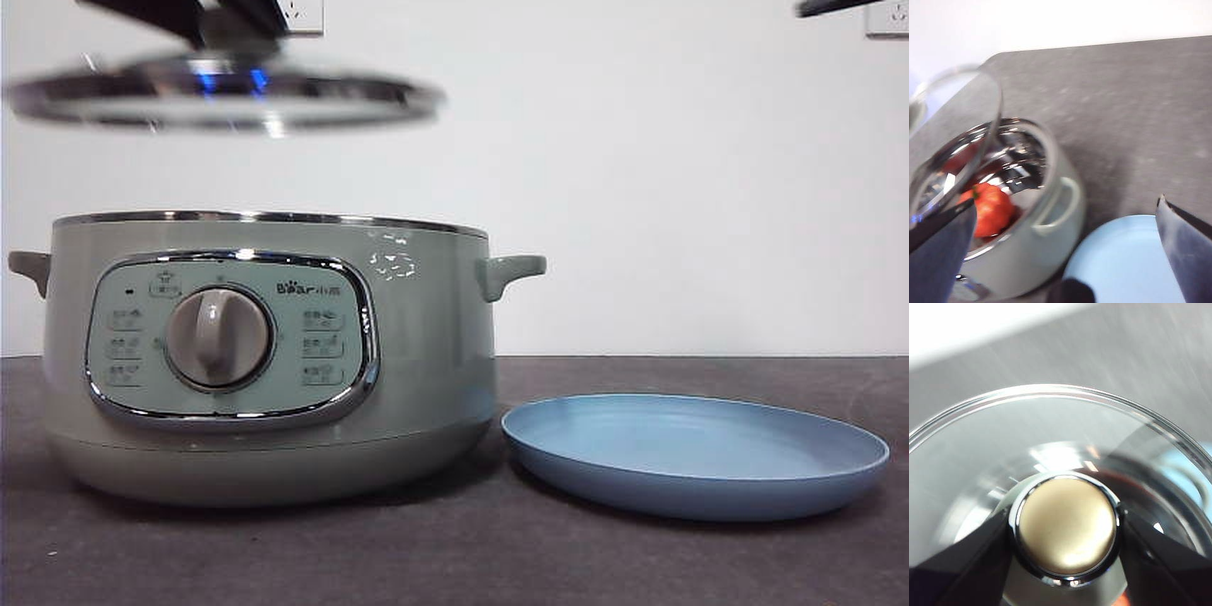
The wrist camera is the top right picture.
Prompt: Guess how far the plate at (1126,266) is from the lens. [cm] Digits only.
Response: 36.7

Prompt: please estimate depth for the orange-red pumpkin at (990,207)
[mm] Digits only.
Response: 386

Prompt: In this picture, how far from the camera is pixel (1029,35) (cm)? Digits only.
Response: 91.0

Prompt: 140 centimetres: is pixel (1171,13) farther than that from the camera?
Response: no

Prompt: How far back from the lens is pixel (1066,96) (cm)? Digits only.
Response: 68.7

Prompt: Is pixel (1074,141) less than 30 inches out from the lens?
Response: yes

